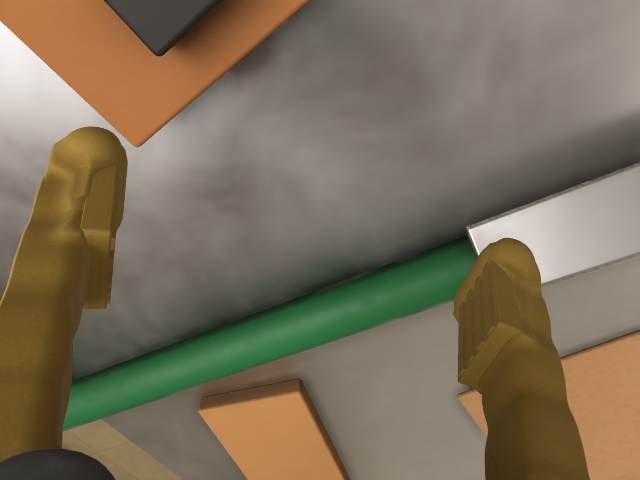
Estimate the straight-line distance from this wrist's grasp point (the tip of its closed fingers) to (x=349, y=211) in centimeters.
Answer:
9.3

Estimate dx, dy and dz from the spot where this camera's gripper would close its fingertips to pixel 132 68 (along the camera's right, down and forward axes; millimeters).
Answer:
(-60, -55, 24)

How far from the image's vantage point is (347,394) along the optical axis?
308 mm

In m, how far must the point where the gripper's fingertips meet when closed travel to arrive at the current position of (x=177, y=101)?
0.072

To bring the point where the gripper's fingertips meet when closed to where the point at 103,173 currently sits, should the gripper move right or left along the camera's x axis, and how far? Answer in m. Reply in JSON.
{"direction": "left", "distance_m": 0.046}

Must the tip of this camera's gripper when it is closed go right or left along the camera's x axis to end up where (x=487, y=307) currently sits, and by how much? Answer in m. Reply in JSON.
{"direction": "right", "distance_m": 0.045}

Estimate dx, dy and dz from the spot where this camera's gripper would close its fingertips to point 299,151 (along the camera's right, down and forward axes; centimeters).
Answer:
(-0.6, -3.6, 7.3)

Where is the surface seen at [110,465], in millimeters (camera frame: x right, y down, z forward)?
(-809, 871, 1803)

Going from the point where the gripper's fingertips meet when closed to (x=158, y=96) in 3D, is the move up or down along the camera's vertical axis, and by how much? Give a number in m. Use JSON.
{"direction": "up", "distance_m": 0.047}

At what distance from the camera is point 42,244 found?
0.278 feet

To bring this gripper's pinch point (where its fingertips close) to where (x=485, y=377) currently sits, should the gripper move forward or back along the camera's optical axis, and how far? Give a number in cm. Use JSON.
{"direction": "back", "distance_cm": 2.4}

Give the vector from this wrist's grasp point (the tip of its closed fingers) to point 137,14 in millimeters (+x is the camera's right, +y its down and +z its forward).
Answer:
(-50, -62, 0)

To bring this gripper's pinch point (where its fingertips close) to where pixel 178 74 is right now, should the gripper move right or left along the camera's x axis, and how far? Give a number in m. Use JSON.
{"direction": "left", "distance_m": 0.045}

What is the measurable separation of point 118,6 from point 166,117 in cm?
4.1

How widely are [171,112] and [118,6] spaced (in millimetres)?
40

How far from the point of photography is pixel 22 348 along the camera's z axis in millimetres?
67

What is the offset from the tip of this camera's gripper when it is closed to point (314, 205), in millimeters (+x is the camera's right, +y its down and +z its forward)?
(1, -13, 89)

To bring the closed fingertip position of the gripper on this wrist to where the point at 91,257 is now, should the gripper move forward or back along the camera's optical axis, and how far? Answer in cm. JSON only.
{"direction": "back", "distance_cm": 4.2}

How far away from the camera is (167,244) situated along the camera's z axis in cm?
23.9

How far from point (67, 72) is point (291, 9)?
80 mm
